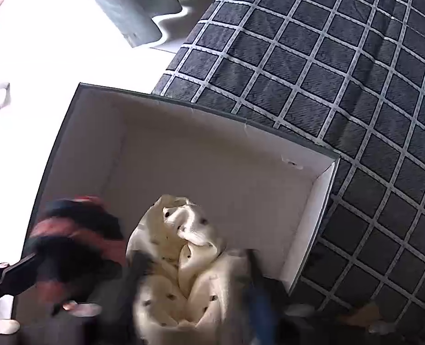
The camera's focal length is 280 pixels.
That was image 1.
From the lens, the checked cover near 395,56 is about 24 centimetres away.
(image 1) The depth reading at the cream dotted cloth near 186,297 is 10 centimetres.
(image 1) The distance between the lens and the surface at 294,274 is 16 centimetres.
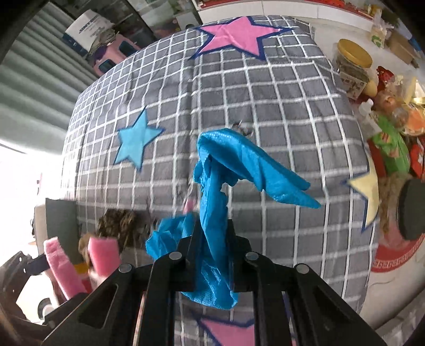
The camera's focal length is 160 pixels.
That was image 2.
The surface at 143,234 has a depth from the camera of 24 centimetres.
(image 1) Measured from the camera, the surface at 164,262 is 11 centimetres away.
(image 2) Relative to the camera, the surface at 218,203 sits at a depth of 8 centimetres.
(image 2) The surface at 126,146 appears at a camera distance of 28 centimetres.
